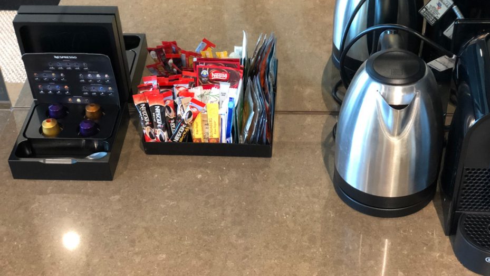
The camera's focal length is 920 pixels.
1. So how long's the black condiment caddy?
21 centimeters
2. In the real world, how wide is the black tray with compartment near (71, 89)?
16 centimeters
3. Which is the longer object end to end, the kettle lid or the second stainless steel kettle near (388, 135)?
the second stainless steel kettle
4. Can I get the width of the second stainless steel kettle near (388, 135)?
15 centimeters
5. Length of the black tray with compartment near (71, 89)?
28 centimeters
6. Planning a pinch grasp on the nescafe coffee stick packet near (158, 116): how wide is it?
2 centimeters
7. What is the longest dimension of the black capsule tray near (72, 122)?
14 centimeters
